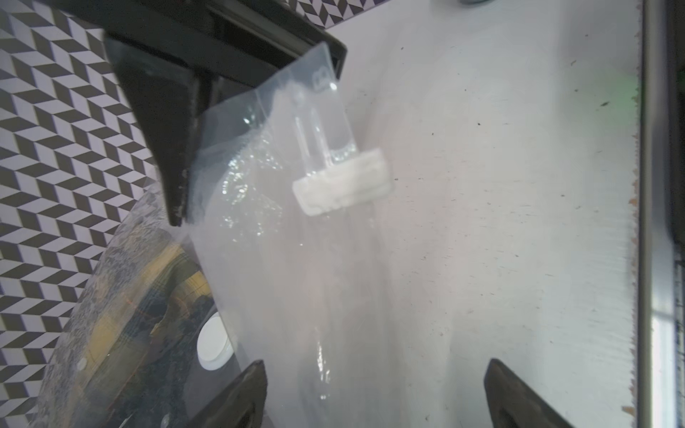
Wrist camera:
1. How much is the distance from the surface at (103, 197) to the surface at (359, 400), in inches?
23.7 inches
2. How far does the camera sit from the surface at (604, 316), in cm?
13.0 centimetres
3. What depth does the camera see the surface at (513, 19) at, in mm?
222 millimetres
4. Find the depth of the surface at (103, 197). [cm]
46.9 centimetres
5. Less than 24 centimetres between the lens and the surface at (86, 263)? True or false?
false
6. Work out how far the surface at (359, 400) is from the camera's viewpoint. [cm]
17.1 centimetres
